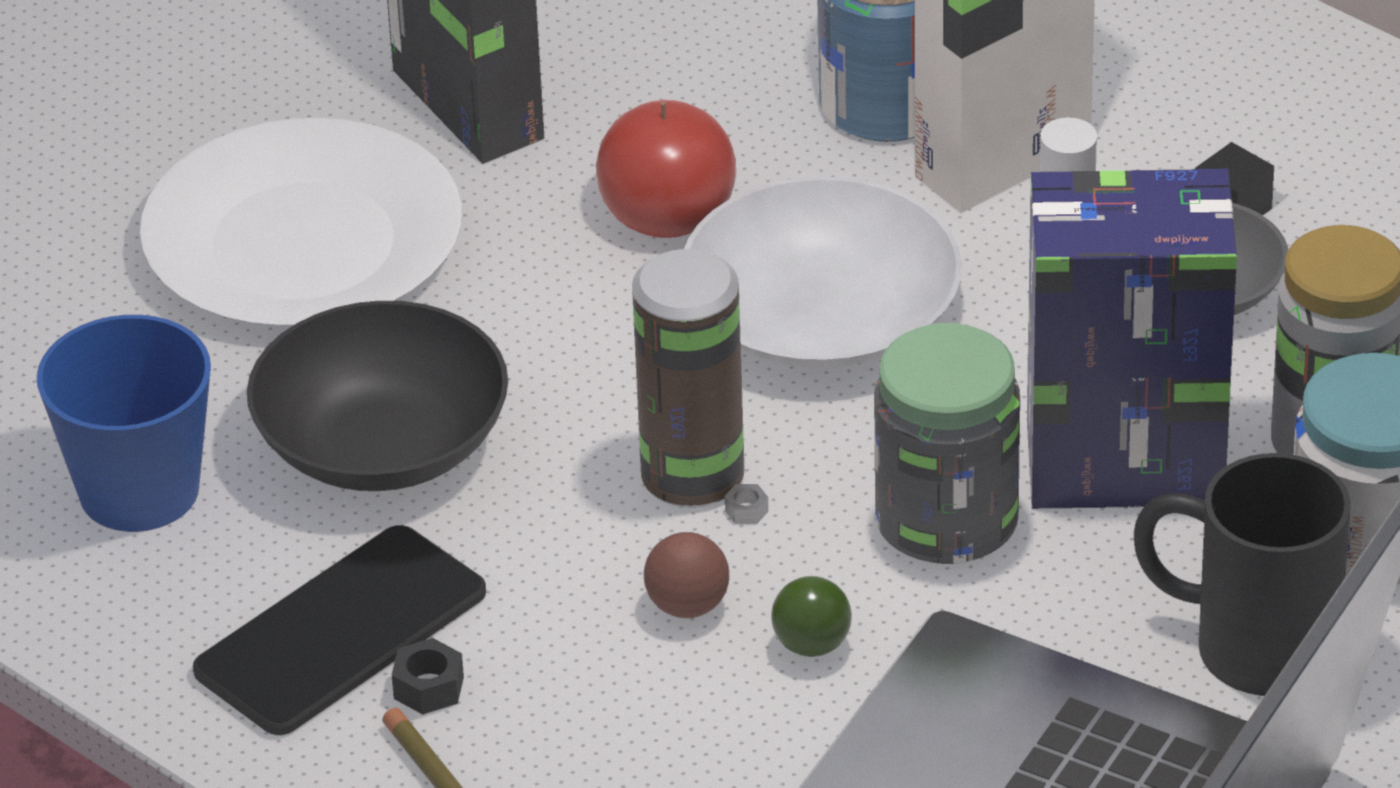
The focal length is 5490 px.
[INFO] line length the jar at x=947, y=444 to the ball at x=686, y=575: 0.14m.
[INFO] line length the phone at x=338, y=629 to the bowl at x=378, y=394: 0.18m.
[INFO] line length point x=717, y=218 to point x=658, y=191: 0.04m.
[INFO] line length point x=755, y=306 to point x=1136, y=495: 0.25m.
